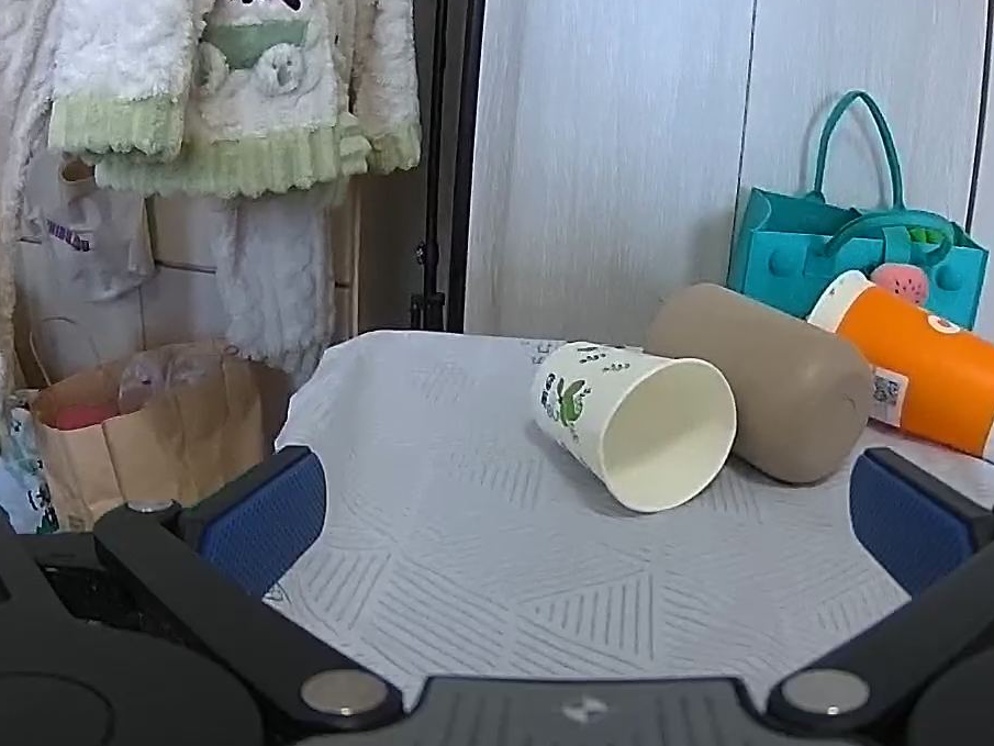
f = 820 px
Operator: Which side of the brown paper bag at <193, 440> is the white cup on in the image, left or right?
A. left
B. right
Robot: B. right
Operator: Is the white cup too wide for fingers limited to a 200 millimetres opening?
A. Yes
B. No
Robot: B. No
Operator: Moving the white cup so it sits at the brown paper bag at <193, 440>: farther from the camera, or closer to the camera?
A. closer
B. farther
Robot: B. farther
